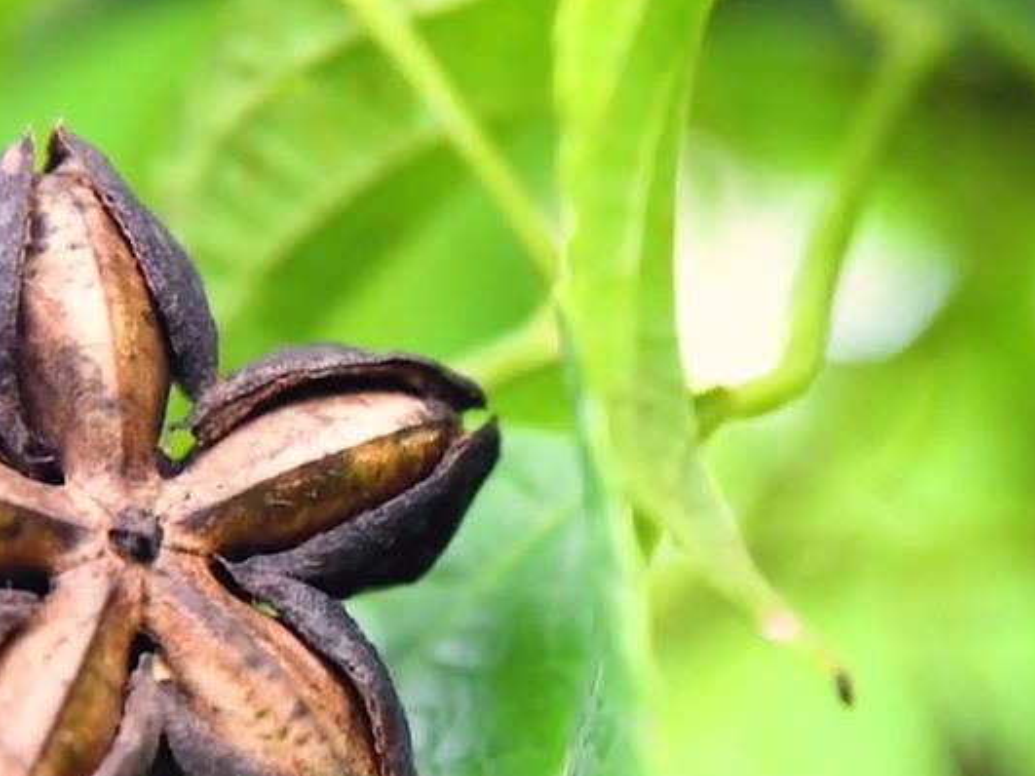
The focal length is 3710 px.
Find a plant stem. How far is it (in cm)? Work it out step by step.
Pixel: (829, 236)
Opposite edges: (753, 416), (919, 39)
Apparent span = sqrt((919 - 753)^2 + (416 - 39)^2) = 412 px
Physical span ≈ 2.6 cm
Depth = focal length * physical span / apparent span = 3710 * 2.6 / 412 = 23.4 cm
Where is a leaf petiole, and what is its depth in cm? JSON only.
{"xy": [416, 71], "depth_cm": 22.7}
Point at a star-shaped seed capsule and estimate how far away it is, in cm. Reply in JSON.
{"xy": [98, 566], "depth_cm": 19.3}
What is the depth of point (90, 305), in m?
0.198
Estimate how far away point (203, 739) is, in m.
0.189
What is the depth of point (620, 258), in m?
0.189
